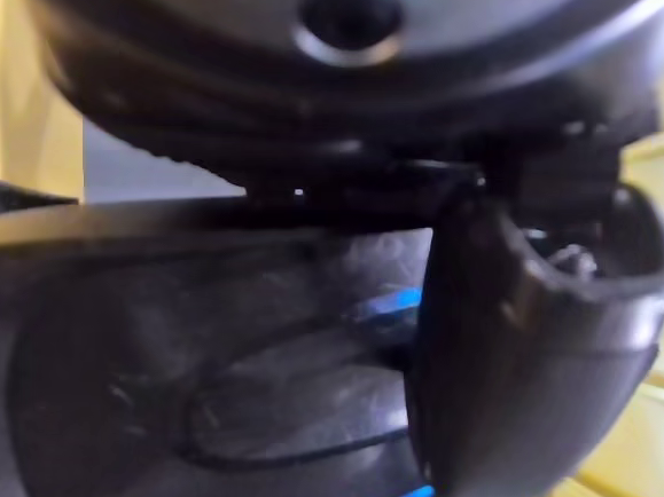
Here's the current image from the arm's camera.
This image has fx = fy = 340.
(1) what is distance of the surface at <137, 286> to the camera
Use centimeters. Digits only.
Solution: 7.3
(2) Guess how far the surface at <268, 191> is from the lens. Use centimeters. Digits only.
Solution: 8.0
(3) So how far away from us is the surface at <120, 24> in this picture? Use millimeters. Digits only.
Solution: 43
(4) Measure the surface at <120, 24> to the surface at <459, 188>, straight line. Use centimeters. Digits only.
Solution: 5.4
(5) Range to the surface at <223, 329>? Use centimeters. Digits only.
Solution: 7.9
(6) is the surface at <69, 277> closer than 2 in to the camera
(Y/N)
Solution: N
